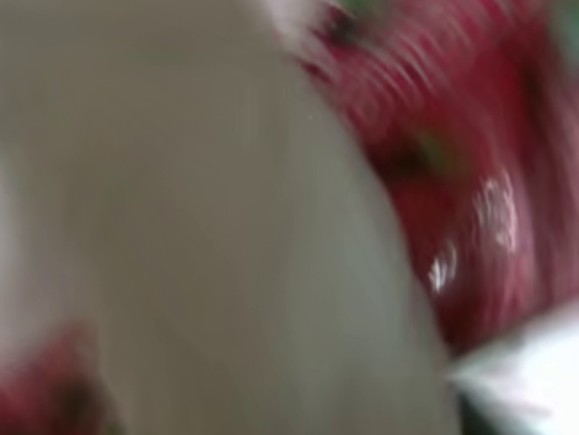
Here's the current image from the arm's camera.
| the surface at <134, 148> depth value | 10.3 centimetres |
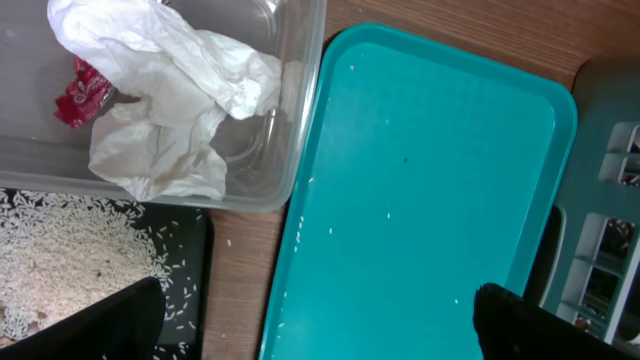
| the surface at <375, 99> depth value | 32.0 centimetres |
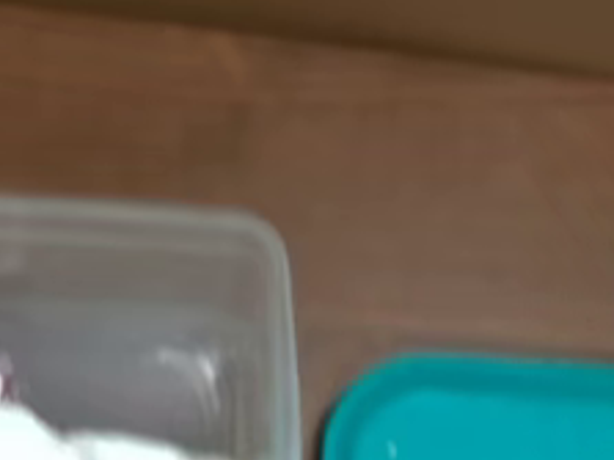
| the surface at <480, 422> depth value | 40.2 centimetres |
